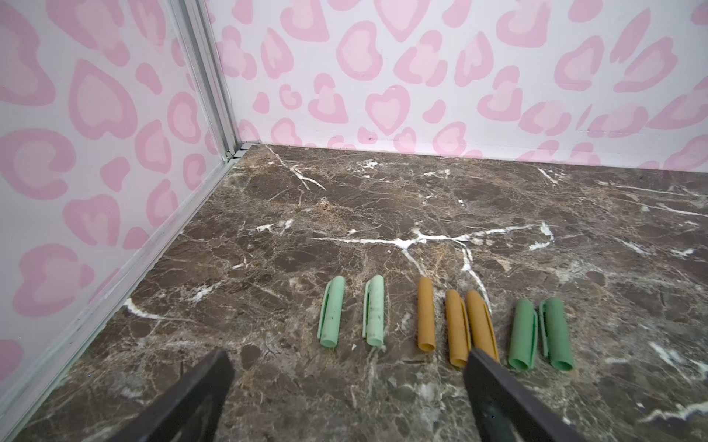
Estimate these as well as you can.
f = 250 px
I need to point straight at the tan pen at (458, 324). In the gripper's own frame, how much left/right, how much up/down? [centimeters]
Go 9.1 cm to the right and 7.3 cm down.
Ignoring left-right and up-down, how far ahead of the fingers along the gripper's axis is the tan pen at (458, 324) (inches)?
3.2 in from the fingertips.
